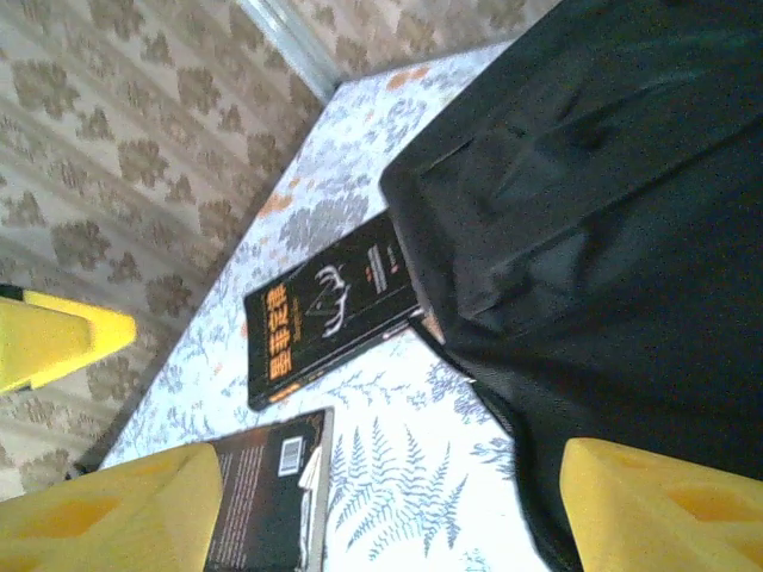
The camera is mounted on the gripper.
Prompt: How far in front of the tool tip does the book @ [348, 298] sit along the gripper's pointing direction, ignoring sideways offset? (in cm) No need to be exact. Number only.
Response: 34

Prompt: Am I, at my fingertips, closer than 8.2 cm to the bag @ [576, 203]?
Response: No.

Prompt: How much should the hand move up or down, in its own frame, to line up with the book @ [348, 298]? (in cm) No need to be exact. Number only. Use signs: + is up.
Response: -14

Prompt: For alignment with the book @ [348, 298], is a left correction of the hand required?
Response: Yes.

